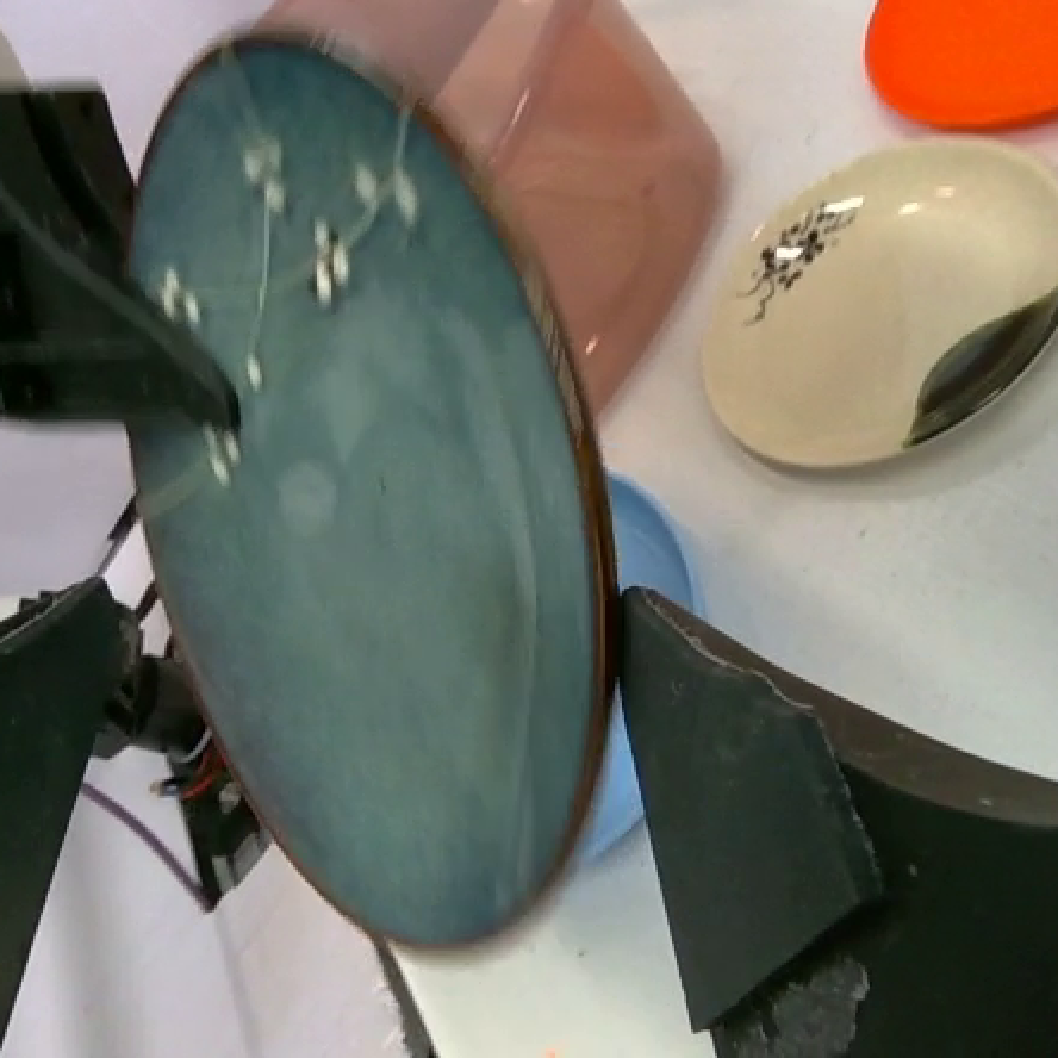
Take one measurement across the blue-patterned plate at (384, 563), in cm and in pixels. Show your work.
True size ~ 18.8 cm
Opposite edges: (256, 36), (486, 934)
Apparent size = sqrt((486 - 256)**2 + (934 - 36)**2) = 927 px
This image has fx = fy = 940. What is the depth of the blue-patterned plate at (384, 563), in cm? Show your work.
Distance from the camera = focal length * true size / apparent size = 940 * 18.8 / 927 = 19.1 cm
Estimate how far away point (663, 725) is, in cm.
12.4
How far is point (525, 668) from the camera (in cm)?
16.2
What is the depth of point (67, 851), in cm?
75.6
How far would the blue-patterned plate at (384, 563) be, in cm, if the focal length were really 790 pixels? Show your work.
Distance from the camera = focal length * true size / apparent size = 790 * 18.8 / 927 = 16.0 cm
